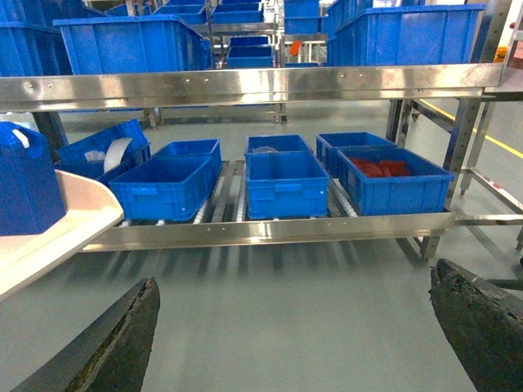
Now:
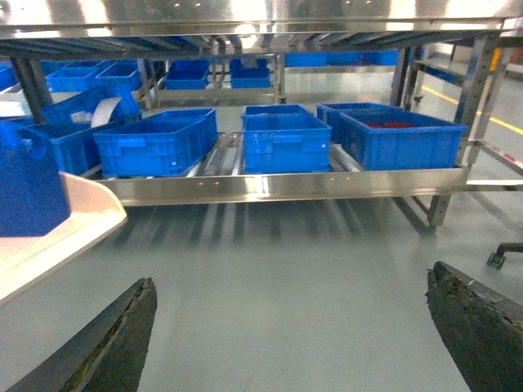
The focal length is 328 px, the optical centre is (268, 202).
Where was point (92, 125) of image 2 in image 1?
[105, 165]
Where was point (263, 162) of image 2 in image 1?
[266, 207]
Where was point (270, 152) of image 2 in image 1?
[272, 199]
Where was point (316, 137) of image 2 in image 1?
[315, 185]
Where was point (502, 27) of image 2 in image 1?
[483, 91]
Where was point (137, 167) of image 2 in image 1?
[148, 209]
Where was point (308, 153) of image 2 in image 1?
[307, 196]
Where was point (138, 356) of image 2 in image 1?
on the gripper
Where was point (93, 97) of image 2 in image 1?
[105, 137]
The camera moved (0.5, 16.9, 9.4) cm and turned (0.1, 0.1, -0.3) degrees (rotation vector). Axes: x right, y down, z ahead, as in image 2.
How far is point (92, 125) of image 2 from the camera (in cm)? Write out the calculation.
In image 1: (105, 165)
Lens distortion: small
Corrected for the turn = (105, 165) rotated by (-0.1, -0.1, 0.3) degrees = (105, 165)
Disparity in y = 165 − 125 = 40 px
Pixels from centre = 165 − 202 = -37 px
Depth = (focal length × move down − pixels from centre × move ahead) ÷ disparity = (328 × 16.9 − (-37) × 9.4) ÷ 40 = (5543.2 − (-347.8)) ÷ 40 = 5891 ÷ 40 = 147.3 cm
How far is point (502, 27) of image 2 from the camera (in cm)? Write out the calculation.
In image 1: (483, 91)
Lens distortion: small
Corrected for the turn = (483, 91) rotated by (-0.1, -0.1, 0.3) degrees = (483, 93)
Disparity in y = 93 − 27 = 66 px
Pixels from centre = 93 − 202 = -109 px
Depth = (focal length × move down − pixels from centre × move ahead) ÷ disparity = (328 × 16.9 − (-109) × 9.4) ÷ 66 = (5543.2 − (-1024.6)) ÷ 66 = 6567.8 ÷ 66 = 99.5 cm
